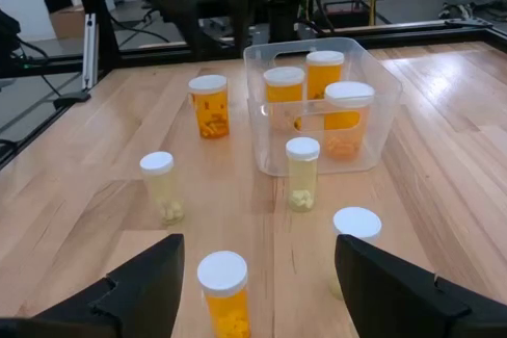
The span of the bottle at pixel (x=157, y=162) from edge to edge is 2 centimeters.
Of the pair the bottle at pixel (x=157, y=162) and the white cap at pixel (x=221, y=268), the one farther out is the bottle.
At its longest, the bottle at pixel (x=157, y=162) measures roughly 6 centimeters.
